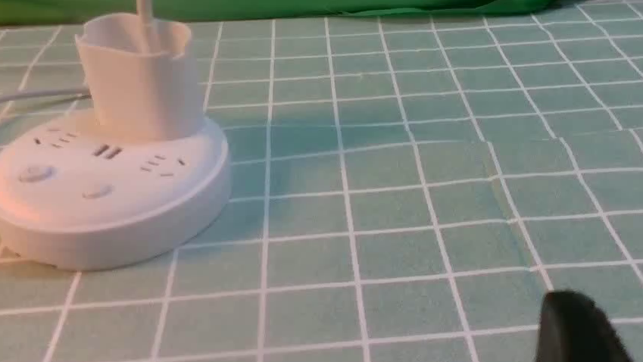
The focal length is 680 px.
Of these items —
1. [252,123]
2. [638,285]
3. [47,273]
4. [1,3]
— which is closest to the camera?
[638,285]

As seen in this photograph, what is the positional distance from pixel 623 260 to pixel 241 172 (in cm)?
22.9

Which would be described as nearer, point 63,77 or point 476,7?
point 63,77

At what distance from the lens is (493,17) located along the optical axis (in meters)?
0.62

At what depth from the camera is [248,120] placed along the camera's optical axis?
19.12 inches

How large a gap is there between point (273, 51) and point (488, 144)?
0.21 metres

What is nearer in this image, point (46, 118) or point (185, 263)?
point (185, 263)

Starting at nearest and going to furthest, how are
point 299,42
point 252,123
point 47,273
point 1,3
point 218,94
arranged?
point 47,273
point 252,123
point 218,94
point 299,42
point 1,3

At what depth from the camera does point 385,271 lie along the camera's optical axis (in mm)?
359

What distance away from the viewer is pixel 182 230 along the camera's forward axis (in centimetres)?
37.9

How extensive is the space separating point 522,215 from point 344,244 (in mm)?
105

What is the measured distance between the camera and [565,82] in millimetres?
513

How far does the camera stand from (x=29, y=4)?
631 millimetres

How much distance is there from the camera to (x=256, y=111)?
1.624ft

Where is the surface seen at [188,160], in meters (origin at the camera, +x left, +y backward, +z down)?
(0.075, -0.396, -0.012)

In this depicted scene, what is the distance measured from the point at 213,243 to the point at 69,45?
1.001ft

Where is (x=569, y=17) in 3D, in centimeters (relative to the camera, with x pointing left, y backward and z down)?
(-22.7, -61.1, -14.9)

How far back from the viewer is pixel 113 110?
41.3cm

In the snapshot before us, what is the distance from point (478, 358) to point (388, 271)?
69 mm

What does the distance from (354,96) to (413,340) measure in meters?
0.23

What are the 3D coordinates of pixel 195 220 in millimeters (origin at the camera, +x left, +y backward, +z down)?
(69, -383, 22)

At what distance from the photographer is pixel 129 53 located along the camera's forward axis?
0.38 m
